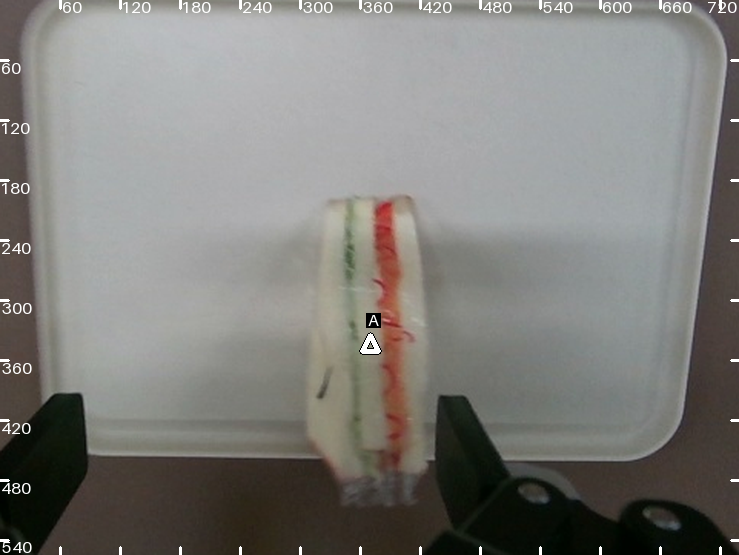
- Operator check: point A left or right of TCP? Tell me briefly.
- Right, that's it.
